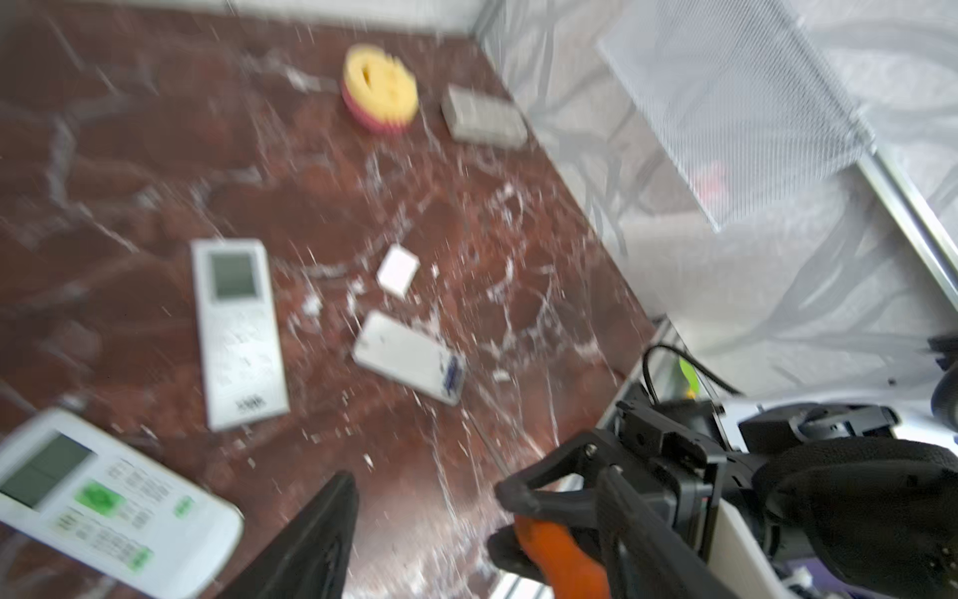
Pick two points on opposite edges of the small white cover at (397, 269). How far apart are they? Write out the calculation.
True size ≈ 6.0 cm
Edge pixels: (387, 291), (408, 250)
Size in the image = √((408 − 387)² + (291 − 250)²) = 46 px
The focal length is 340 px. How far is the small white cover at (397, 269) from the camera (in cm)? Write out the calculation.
Depth = focal length × true size ÷ size in the image = 340 × 6.0 ÷ 46 = 44.3 cm
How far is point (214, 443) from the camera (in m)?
0.274
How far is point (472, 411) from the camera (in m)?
0.409
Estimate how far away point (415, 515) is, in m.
0.334
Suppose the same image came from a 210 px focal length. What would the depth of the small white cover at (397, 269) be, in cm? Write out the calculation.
Depth = focal length × true size ÷ size in the image = 210 × 6.0 ÷ 46 = 27.4 cm
